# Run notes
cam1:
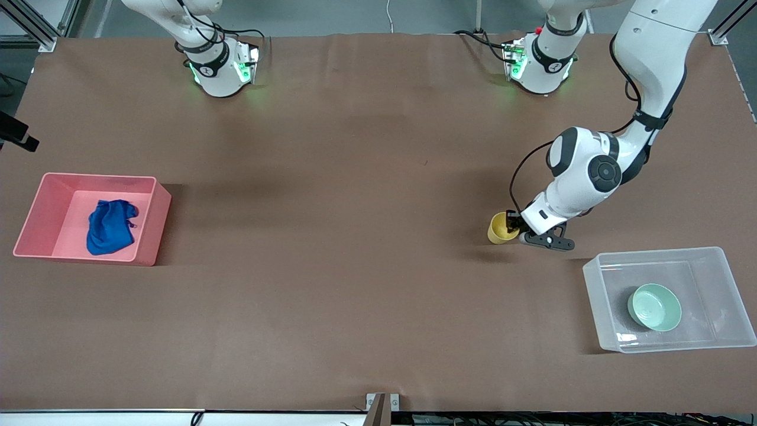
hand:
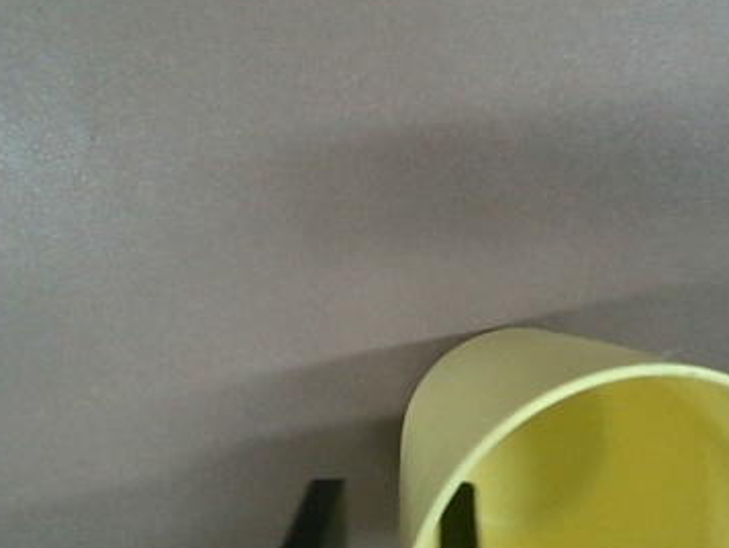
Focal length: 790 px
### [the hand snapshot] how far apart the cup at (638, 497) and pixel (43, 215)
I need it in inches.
About 6.0 inches.

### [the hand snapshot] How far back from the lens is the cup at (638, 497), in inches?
Around 7.2 inches.

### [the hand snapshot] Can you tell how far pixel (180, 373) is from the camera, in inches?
Maybe 7.6 inches.

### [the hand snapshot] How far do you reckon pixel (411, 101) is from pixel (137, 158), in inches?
Just about 2.6 inches.

